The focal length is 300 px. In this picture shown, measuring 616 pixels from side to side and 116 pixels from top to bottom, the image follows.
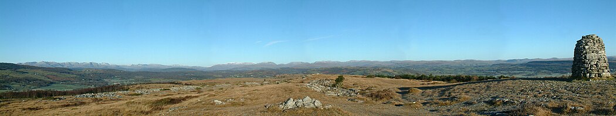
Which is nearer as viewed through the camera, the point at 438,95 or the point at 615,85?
the point at 615,85

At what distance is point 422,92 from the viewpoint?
113 feet

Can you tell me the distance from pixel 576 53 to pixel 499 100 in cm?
1676

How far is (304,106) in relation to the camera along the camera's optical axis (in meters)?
22.4

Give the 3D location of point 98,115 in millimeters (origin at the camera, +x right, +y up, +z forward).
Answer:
(-16570, -4508, 23422)

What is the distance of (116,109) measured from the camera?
2606 centimetres

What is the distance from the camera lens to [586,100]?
18.0 metres

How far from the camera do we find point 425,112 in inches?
803

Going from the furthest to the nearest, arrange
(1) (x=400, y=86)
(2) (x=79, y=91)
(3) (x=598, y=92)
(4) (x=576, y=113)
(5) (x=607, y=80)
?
1. (2) (x=79, y=91)
2. (1) (x=400, y=86)
3. (5) (x=607, y=80)
4. (3) (x=598, y=92)
5. (4) (x=576, y=113)

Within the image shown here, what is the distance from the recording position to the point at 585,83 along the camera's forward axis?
25469mm

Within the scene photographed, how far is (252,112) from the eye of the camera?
2181cm

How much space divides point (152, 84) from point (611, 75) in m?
82.3

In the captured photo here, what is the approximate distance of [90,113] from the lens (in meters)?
24.2

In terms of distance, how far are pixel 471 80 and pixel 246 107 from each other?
52.2 m

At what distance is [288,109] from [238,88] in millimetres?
33385

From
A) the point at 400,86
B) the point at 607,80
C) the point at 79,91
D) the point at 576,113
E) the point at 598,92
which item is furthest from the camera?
the point at 79,91

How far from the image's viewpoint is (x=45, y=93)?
179 feet

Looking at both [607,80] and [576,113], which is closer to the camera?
[576,113]

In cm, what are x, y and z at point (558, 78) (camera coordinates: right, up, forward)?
(2761, -220, 3262)

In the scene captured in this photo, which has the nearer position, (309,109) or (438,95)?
(309,109)

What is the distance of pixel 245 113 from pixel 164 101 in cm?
1532

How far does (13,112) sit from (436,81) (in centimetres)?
6511

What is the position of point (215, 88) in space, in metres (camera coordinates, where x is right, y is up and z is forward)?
(-18.39, -5.96, 58.84)
